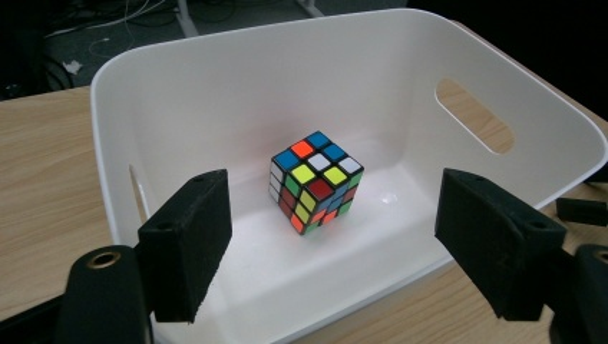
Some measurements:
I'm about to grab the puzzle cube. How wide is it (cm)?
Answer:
7.5
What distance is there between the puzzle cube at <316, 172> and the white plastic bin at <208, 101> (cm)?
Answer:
9.9
